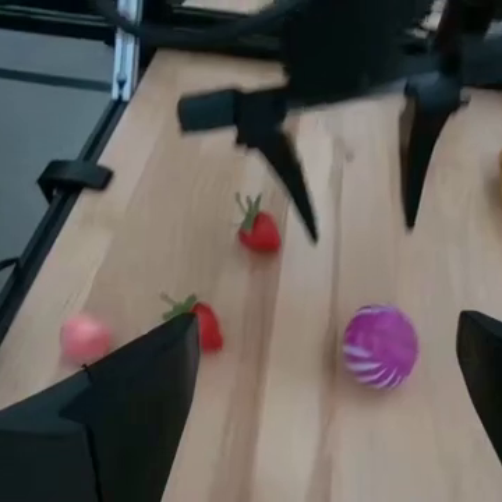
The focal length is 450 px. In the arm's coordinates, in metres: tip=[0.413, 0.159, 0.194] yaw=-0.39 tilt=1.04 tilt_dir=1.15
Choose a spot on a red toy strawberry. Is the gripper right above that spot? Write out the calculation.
Red toy strawberry: pixel (212, 346)
Where the gripper would land: (284, 499)
Error right in the image ≈ -0.049 m
Error up in the image ≈ 0.091 m
Image right, in the arm's axes = (cos(yaw), sin(yaw)) = (cos(-0.39), sin(-0.39)) = (0.925, -0.380)
Image up, in the arm's axes = (-sin(yaw), cos(yaw)) = (0.380, 0.925)
Move = error right * image right + error up * image up = -0.049 * (0.925, -0.380) + 0.091 * (0.380, 0.925) = (-0.011, 0.103) m
New position = tip + move = (0.413, 0.159) + (-0.011, 0.103) = (0.402, 0.262) m
Distance to move = sqrt((-0.011)^2 + 0.103^2) = 0.104 m
Lined up (within 0.02 m)? 0.104 >= 0.02, so no
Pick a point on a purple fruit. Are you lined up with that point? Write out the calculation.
Purple fruit: pixel (379, 333)
Where the gripper would land: (284, 499)
Error right in the image ≈ 0.059 m
Error up in the image ≈ 0.086 m
Image right, in the arm's axes = (cos(yaw), sin(yaw)) = (cos(-0.39), sin(-0.39)) = (0.925, -0.380)
Image up, in the arm's axes = (-sin(yaw), cos(yaw)) = (0.380, 0.925)
Move = error right * image right + error up * image up = 0.059 * (0.925, -0.380) + 0.086 * (0.380, 0.925) = (0.087, 0.057) m
New position = tip + move = (0.413, 0.159) + (0.087, 0.057) = (0.500, 0.216) m
Distance to move = sqrt(0.087^2 + 0.057^2) = 0.104 m
Lined up (within 0.02 m)? 0.104 >= 0.02, so no
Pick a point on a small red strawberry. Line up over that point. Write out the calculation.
Small red strawberry: pixel (258, 230)
Where the gripper would land: (284, 499)
Error right in the image ≈ -0.021 m
Error up in the image ≈ 0.188 m
Image right, in the arm's axes = (cos(yaw), sin(yaw)) = (cos(-0.39), sin(-0.39)) = (0.925, -0.380)
Image up, in the arm's axes = (-sin(yaw), cos(yaw)) = (0.380, 0.925)
Move = error right * image right + error up * image up = -0.021 * (0.925, -0.380) + 0.188 * (0.380, 0.925) = (0.052, 0.182) m
New position = tip + move = (0.413, 0.159) + (0.052, 0.182) = (0.465, 0.341) m
Distance to move = sqrt(0.052^2 + 0.182^2) = 0.189 m
Lined up to begin with (within 0.02 m)? 0.189 >= 0.02, so no
